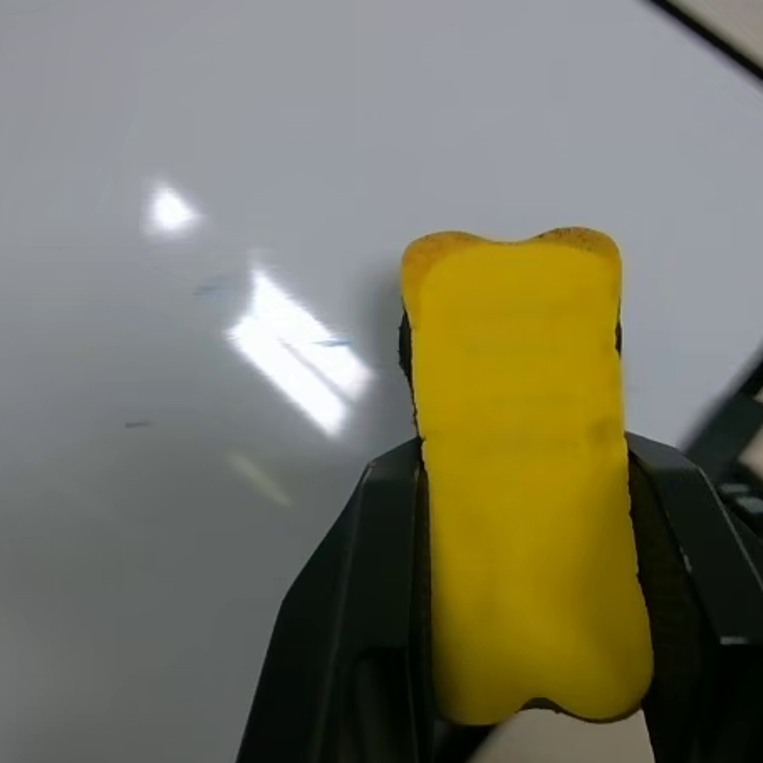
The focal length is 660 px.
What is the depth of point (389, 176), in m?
0.121
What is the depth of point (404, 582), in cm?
6.6
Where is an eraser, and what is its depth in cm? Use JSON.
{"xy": [527, 505], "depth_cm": 8.1}
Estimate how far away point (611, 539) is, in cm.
7.9
